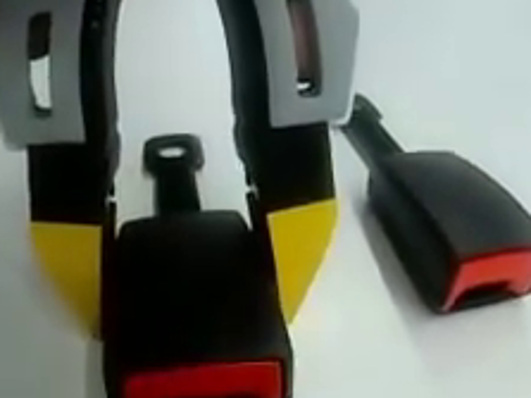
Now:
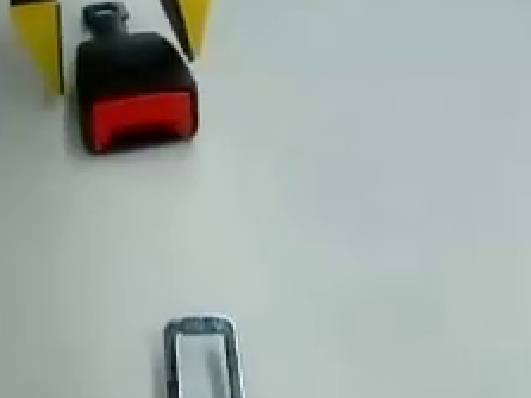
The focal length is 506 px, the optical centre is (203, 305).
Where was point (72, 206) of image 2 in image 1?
[417, 373]
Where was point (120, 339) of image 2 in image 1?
out of view
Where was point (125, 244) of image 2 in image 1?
out of view
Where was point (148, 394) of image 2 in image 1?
out of view
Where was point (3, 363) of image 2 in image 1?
out of view
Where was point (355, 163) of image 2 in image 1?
out of view
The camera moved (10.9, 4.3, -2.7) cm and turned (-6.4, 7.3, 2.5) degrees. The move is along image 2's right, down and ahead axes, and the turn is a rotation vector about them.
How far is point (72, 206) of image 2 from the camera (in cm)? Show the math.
Same point in image 1: (417, 373)
Lens distortion: too large to triangulate
Depth ~ 20.4 cm
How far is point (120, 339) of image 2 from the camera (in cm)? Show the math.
Same point in image 1: out of view, so can't triangulate
Depth ~ 17.0 cm
